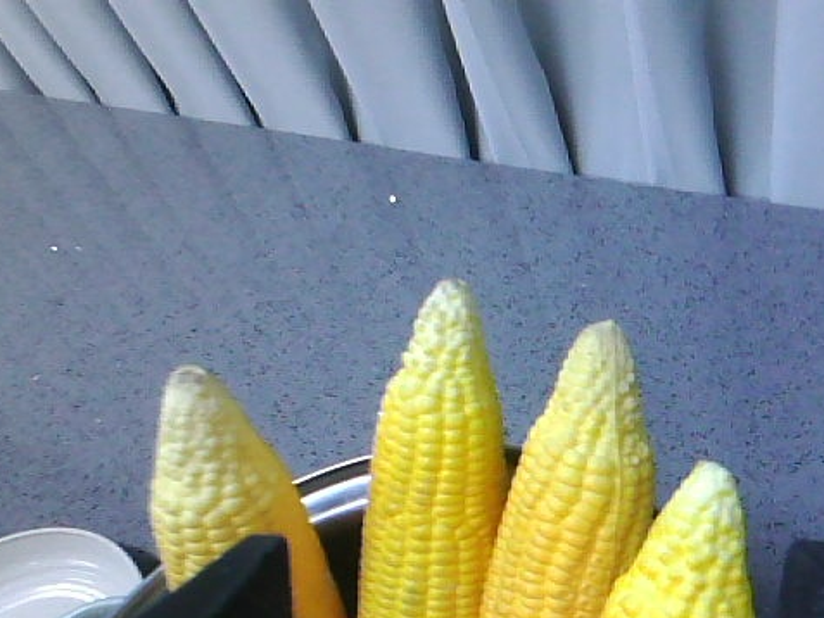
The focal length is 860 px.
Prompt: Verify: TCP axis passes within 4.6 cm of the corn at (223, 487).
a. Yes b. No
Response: b.

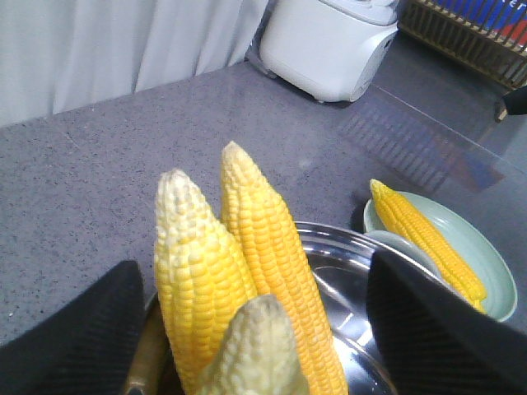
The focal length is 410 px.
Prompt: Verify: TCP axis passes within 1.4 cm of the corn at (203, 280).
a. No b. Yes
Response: a.

